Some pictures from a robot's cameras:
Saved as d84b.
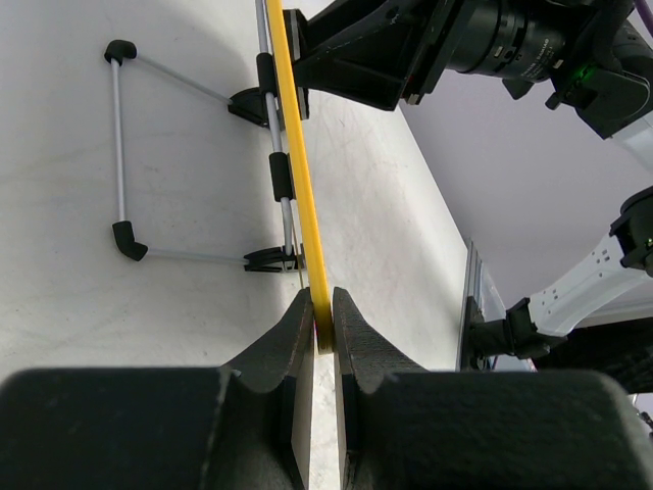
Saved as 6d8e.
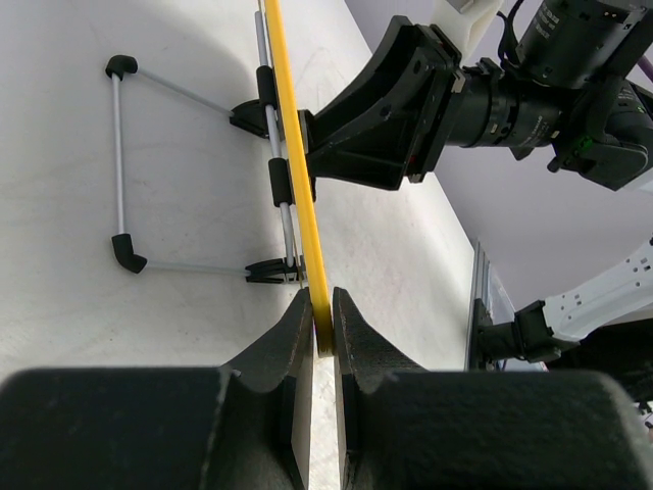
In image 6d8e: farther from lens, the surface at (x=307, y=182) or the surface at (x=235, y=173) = The surface at (x=235, y=173).
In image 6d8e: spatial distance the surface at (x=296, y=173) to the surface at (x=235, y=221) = 20.2 cm.
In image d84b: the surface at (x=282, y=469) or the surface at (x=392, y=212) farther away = The surface at (x=392, y=212).
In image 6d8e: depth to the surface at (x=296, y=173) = 14.7 cm.
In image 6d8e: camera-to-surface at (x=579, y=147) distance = 29.7 cm.
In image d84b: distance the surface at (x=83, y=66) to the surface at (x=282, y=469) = 29.3 cm.
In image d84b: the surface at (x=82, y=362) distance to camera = 22.1 cm.
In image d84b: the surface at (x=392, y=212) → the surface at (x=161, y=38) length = 38.2 cm.
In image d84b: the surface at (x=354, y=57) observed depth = 26.4 cm.
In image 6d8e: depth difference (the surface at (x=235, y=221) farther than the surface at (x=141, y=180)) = 5.6 cm.
